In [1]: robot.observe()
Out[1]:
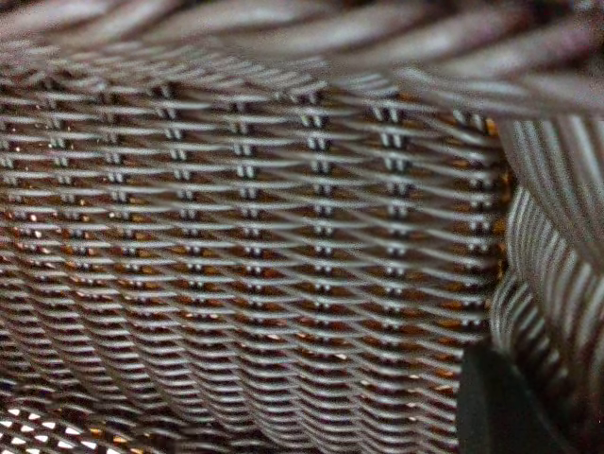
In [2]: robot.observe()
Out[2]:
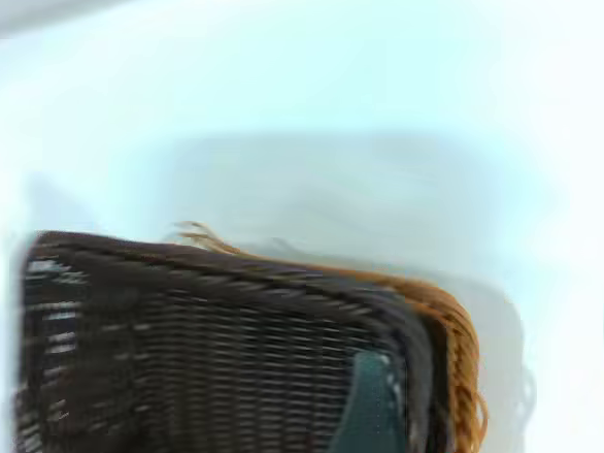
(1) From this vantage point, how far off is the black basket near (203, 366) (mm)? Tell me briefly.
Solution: About 485 mm.
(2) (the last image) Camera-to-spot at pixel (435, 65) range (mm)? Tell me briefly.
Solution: Depth: 432 mm.
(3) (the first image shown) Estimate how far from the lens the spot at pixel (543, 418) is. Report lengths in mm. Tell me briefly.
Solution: Close to 93 mm.
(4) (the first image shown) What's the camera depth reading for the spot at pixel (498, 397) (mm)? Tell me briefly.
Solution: That's 100 mm.
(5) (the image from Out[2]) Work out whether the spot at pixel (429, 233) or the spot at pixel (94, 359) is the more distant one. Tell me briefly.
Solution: The spot at pixel (94, 359), I'd say.
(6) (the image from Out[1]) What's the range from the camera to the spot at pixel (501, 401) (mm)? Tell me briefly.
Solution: Around 99 mm.
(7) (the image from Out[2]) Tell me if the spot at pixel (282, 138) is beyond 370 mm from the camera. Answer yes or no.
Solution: Yes
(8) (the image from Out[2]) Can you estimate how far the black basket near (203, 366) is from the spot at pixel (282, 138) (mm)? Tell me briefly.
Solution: Roughly 189 mm in a straight line.
